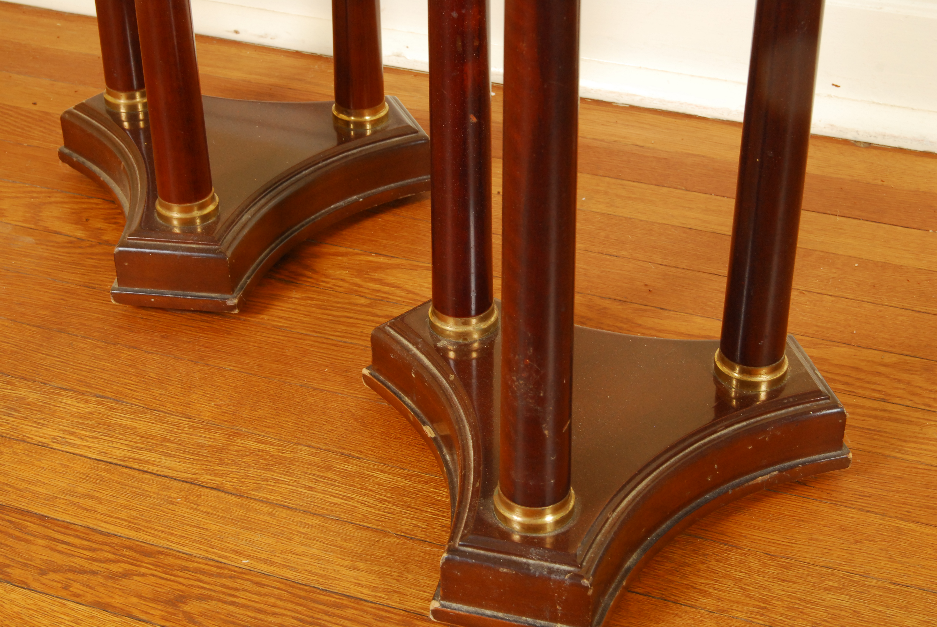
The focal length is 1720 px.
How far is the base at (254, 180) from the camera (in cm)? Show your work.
Edge pixels: (58, 154), (428, 157)
Real size ≈ 28.6 cm
Apparent size = √((428 - 58)² + (157 - 154)²) = 370 px
Depth = focal length × real size / apparent size = 1720 × 28.6 / 370 = 133.0 cm
